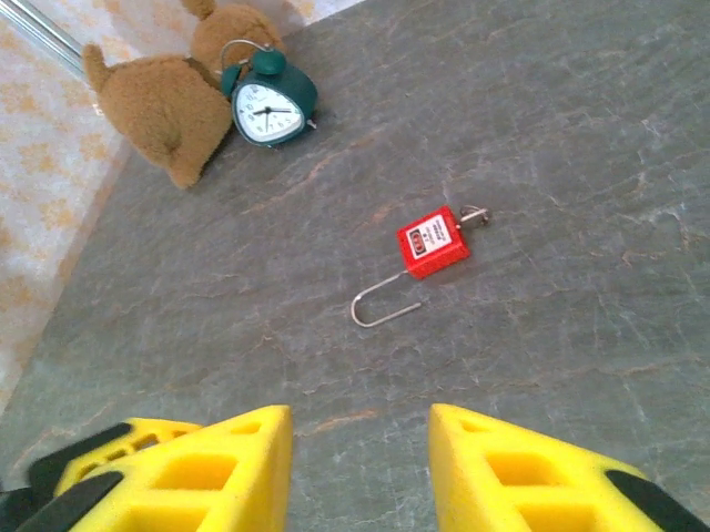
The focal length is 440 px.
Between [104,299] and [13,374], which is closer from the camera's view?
[104,299]

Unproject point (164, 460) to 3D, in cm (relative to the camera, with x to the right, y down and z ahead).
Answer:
(-3.1, 3.1, 6.8)

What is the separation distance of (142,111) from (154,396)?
31.9 cm

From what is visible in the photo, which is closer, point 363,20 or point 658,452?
point 658,452

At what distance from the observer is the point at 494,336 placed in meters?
0.28

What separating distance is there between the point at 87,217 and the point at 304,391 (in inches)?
23.94

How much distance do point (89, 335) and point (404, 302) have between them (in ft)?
1.46

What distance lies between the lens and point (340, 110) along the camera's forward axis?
1.589 feet

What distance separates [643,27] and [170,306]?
513 mm

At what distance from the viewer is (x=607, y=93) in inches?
12.59

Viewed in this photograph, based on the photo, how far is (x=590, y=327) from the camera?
0.26 meters

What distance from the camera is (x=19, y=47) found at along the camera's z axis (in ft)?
2.25

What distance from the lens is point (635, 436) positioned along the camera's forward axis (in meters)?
0.22

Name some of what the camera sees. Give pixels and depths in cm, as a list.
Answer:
- tabletop [577, 133]: 31.8 cm
- loose padlock [433, 246]: 31.6 cm
- dark green alarm clock [270, 105]: 46.9 cm
- brown plush toy [166, 105]: 50.8 cm

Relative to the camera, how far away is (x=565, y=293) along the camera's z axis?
0.897 ft

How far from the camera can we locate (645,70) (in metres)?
0.31

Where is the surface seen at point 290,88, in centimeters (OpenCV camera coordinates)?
(-7.3, -18.3, 45.4)

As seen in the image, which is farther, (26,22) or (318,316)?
(26,22)
